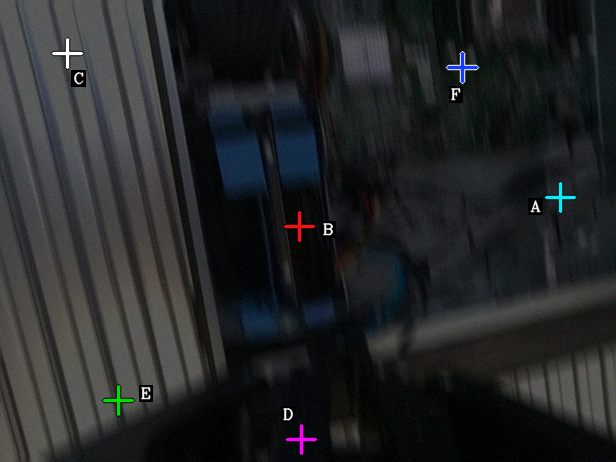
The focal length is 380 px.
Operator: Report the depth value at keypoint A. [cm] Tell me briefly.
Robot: Roughly 29.4 cm.
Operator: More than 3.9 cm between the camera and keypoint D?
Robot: yes
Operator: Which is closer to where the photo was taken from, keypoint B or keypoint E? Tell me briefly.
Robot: keypoint B
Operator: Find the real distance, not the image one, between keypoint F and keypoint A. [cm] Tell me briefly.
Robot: Around 15.1 cm, point to point.
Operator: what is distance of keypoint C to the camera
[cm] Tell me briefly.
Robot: Keypoint C sits about 31.0 cm away.
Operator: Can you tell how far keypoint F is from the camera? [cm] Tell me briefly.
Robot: Keypoint F sits about 35.4 cm away.
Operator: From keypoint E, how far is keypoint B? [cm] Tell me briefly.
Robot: roughly 26.3 cm
